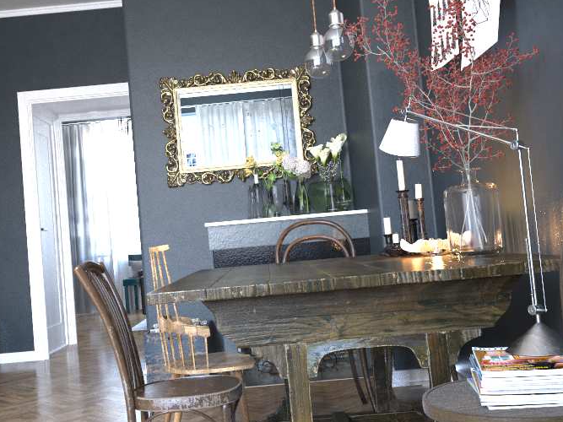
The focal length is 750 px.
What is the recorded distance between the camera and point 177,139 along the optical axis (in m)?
5.16

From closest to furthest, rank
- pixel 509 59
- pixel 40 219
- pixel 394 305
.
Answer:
pixel 394 305 < pixel 509 59 < pixel 40 219

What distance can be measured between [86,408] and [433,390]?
278 centimetres

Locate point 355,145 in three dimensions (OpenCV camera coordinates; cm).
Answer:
(48, -42, 485)

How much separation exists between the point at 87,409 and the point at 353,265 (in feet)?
7.15

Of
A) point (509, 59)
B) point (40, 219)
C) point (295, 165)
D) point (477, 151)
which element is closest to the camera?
point (509, 59)

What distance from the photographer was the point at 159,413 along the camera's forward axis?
7.17 ft

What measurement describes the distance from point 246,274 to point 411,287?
656 millimetres

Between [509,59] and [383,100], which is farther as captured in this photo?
[383,100]

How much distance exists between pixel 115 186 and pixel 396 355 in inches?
295

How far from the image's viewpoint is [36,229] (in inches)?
246

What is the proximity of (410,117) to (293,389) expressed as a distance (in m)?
2.38

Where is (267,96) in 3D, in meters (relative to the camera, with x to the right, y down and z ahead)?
(-0.10, -0.80, 5.20)

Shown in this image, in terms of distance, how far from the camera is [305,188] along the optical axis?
16.1 ft

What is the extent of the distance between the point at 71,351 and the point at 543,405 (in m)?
5.66

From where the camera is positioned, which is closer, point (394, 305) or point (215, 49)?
point (394, 305)

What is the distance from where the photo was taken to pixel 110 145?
10829mm

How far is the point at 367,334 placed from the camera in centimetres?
208

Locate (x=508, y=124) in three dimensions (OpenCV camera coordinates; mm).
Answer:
(840, -321, 2806)

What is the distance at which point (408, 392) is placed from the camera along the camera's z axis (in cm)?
388

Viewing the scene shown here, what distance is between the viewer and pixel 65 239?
7191 mm

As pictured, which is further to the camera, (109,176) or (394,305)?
(109,176)

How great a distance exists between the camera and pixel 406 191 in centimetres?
325
